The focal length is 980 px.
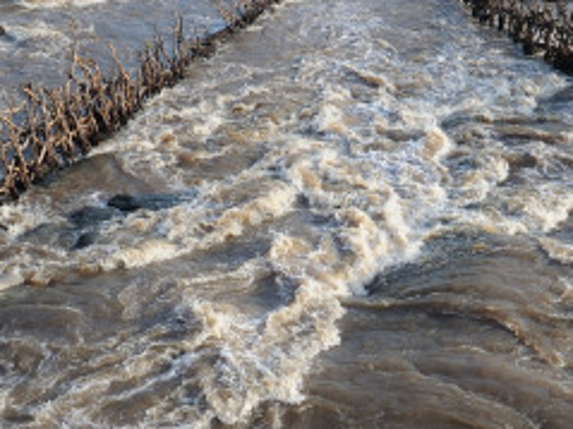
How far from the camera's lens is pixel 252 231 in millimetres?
11771

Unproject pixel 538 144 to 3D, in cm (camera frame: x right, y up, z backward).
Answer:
(367, 101, -1394)

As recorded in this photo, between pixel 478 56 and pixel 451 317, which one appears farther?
pixel 478 56

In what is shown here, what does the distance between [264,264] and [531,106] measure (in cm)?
642

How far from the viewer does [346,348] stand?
9544 millimetres

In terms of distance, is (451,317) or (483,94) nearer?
(451,317)

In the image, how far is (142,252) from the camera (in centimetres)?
1130

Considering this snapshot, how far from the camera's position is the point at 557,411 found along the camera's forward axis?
28.0 ft

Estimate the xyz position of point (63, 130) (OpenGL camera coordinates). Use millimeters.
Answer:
(-2913, 1109, -13086)

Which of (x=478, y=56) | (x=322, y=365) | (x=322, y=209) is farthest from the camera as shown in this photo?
(x=478, y=56)

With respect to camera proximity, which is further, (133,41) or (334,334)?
(133,41)

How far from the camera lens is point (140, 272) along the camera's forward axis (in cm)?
1097

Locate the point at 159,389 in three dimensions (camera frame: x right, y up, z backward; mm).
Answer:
(-1140, -1587, -8999)

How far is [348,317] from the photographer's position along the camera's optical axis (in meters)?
10.1

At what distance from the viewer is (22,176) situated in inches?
493

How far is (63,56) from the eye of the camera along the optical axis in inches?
706

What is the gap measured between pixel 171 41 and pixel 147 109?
353cm

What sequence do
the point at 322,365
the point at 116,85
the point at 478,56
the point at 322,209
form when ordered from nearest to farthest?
1. the point at 322,365
2. the point at 322,209
3. the point at 116,85
4. the point at 478,56

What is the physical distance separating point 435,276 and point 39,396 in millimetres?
4292

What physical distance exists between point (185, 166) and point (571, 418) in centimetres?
684

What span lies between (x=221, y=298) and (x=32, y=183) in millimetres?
3752

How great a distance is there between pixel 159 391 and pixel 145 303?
1.60 m

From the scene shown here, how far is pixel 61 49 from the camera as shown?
18.3 metres
